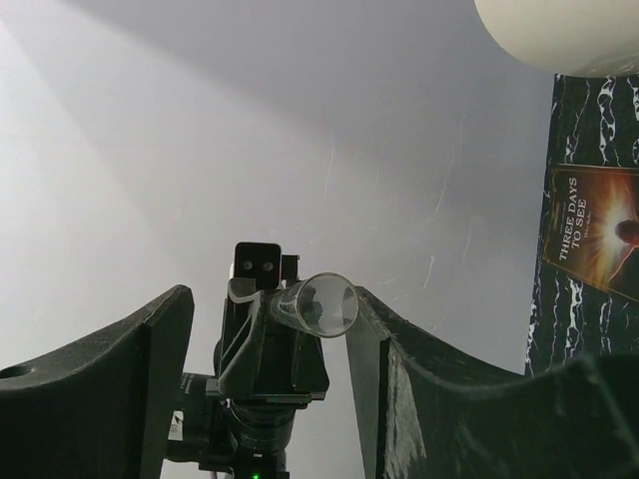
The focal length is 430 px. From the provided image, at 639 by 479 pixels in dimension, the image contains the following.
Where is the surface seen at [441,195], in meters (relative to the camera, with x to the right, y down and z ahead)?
(0.200, -0.073, 0.730)

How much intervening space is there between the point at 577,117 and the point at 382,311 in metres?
0.629

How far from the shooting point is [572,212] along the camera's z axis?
1.950ft

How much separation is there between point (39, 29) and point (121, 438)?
2.657 ft

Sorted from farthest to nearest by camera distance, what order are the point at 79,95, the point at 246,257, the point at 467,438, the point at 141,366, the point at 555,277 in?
1. the point at 79,95
2. the point at 555,277
3. the point at 246,257
4. the point at 141,366
5. the point at 467,438

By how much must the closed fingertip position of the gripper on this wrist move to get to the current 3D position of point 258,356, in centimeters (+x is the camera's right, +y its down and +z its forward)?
(-1.8, 5.0, 10.5)

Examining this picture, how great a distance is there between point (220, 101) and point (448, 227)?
429 mm

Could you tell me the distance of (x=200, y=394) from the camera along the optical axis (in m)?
0.343

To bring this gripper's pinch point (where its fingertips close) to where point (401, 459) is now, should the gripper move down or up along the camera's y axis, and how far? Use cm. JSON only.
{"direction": "down", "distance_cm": 2.1}

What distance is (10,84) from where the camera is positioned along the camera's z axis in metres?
0.667

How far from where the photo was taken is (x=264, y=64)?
2.281ft

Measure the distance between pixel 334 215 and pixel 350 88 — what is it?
0.207 metres

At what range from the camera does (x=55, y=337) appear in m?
0.701

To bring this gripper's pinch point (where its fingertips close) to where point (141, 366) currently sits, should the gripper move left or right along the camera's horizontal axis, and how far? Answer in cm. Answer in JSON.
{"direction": "left", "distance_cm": 2.1}

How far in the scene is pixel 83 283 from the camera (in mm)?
698

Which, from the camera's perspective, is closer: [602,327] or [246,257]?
[246,257]

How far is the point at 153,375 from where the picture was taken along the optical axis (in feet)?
0.335

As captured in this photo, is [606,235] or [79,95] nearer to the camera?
[606,235]

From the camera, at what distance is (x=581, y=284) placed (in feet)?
1.913

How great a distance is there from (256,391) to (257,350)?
3.7 centimetres

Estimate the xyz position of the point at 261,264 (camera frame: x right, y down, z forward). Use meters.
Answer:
(-0.050, 0.022, 0.367)

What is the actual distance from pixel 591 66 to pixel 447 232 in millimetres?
401

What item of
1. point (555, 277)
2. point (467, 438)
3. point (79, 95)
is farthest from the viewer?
point (79, 95)

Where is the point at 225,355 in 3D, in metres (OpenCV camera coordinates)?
(-0.064, 0.078, 0.285)

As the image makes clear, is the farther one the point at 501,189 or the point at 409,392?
the point at 501,189

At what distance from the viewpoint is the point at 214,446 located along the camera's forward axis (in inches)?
13.91

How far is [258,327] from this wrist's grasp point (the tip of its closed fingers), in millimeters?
101
